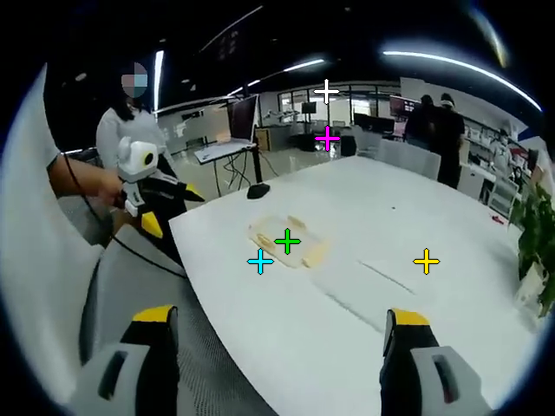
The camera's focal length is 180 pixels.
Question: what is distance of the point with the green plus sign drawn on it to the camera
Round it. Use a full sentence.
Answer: In camera coordinates, the point with the green plus sign drawn on it has a depth of 42 cm.

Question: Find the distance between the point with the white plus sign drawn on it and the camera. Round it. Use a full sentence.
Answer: The point with the white plus sign drawn on it is at a depth of 435 cm.

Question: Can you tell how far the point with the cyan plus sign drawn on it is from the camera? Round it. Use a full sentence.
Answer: The point with the cyan plus sign drawn on it sits 37 cm from the camera.

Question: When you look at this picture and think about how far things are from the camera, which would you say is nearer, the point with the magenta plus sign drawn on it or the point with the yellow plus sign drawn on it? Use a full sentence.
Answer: When the point with the magenta plus sign drawn on it and the point with the yellow plus sign drawn on it are compared by distance to the camera, the closer is the point with the yellow plus sign drawn on it.

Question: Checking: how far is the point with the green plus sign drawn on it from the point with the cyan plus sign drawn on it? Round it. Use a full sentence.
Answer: The distance from the point with the green plus sign drawn on it to the point with the cyan plus sign drawn on it is 8 cm.

